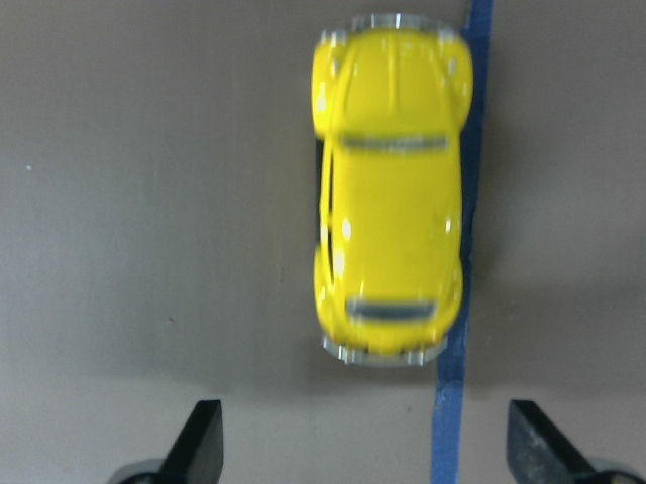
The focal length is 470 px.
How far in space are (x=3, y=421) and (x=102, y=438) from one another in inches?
1.55

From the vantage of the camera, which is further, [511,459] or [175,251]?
[175,251]

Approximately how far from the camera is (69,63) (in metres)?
0.163

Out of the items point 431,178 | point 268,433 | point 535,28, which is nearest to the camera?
point 431,178

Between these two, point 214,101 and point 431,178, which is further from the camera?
point 214,101

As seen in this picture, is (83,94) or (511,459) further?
(83,94)

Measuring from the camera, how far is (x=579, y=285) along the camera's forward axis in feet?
0.552

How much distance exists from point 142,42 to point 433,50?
10.0cm

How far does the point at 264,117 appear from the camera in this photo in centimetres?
16.3

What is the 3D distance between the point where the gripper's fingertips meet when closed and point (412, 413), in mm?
26

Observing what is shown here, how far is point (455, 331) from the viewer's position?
0.560 ft

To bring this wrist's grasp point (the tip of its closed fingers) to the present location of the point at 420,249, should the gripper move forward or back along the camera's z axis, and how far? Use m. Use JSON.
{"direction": "back", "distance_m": 0.028}

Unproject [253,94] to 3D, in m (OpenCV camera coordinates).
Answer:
(-0.026, -0.051, 0.162)

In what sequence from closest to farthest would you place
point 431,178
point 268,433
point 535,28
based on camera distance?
point 431,178, point 535,28, point 268,433

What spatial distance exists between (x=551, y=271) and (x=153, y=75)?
157mm

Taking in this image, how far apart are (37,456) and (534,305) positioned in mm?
199

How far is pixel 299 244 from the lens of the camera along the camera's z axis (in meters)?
0.169

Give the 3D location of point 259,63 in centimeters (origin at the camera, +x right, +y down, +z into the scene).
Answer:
(-2.3, -6.2, 16.1)

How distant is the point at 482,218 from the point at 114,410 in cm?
15.6

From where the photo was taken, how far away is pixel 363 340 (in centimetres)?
14.0

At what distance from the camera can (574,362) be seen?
0.564ft

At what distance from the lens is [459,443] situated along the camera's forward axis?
177mm

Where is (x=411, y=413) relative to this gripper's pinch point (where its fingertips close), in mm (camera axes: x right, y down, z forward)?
(20, 7, 16)

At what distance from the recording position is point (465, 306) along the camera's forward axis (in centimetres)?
17.0

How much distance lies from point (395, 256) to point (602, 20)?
110 millimetres

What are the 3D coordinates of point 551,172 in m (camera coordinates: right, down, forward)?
(0.078, -0.024, 0.163)

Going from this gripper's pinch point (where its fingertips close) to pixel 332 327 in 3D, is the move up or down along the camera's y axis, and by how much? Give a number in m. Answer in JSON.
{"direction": "up", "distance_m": 0.032}
